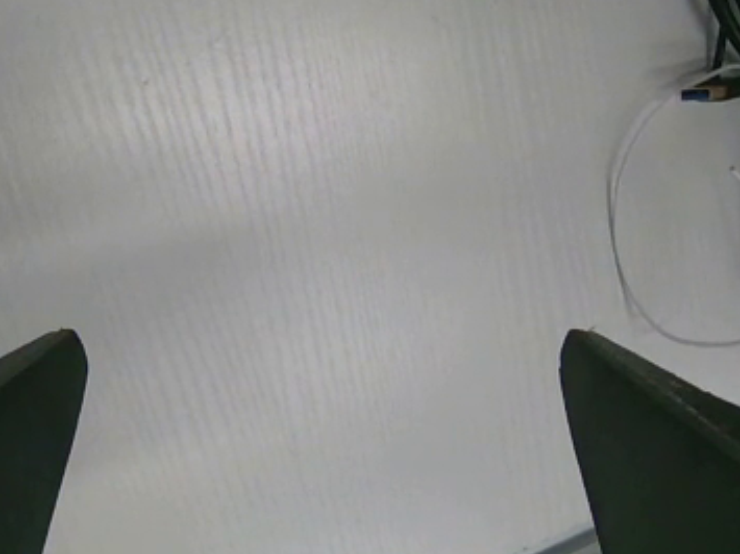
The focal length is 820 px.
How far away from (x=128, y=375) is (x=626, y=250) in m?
0.197

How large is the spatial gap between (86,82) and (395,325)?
0.132m

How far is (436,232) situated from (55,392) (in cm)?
17.9

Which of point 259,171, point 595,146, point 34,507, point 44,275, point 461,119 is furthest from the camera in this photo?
point 595,146

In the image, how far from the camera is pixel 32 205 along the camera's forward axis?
236 mm

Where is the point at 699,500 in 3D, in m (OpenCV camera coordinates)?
(0.039, 0.026, 0.098)

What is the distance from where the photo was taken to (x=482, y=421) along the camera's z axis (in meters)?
0.315

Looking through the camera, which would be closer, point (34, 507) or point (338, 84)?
point (34, 507)

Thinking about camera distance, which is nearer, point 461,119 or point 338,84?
point 338,84

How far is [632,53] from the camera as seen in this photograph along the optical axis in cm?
31.3

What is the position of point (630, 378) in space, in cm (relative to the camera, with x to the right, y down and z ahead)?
(3.8, 1.5, 12.1)

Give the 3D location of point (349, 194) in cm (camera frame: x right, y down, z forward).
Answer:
(-0.7, -2.8, 27.6)

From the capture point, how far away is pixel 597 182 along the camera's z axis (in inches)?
12.49

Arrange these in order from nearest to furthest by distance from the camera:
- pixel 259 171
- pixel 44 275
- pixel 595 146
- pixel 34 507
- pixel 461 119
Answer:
pixel 34 507, pixel 44 275, pixel 259 171, pixel 461 119, pixel 595 146

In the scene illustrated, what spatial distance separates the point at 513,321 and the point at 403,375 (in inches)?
1.92

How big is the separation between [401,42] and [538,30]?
5.5 cm

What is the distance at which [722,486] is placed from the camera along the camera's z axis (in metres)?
0.092

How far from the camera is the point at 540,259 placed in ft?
1.027

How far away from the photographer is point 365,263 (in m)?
0.283

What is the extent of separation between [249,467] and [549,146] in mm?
159

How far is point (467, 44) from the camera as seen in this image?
0.285 meters

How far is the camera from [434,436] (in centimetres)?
30.7

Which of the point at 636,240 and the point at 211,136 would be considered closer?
the point at 211,136
